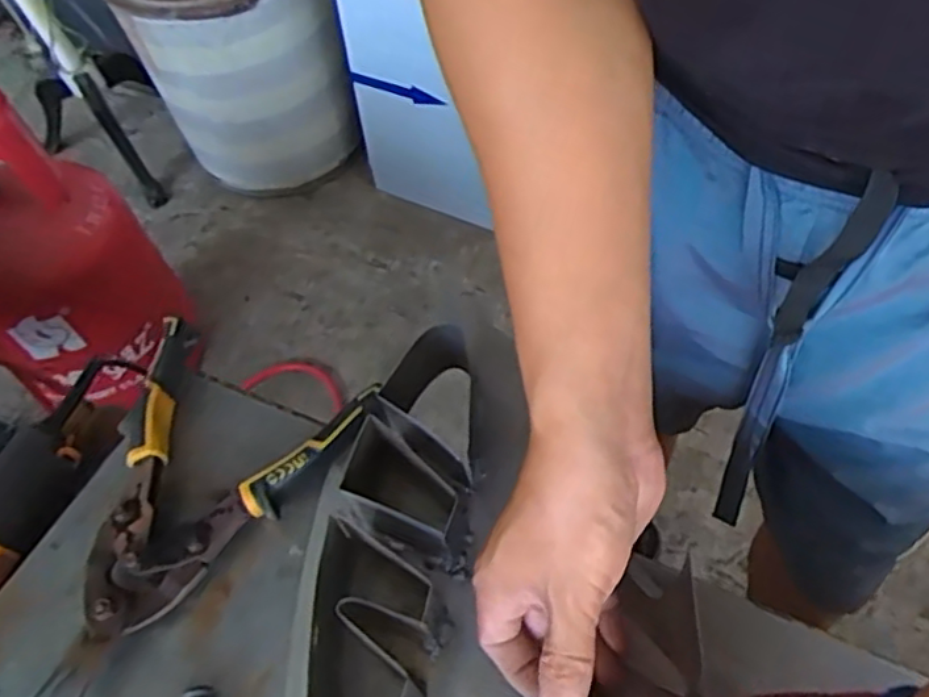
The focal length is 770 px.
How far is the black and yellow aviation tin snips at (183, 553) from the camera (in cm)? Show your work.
Edges: (189, 333), (86, 628)
Physical size ≈ 18.9 cm
Size in pixels = √((189 − 86)² + (628 − 333)²) = 312 px
Depth = focal length × physical size / size in pixels = 770 × 18.9 / 312 = 46.6 cm
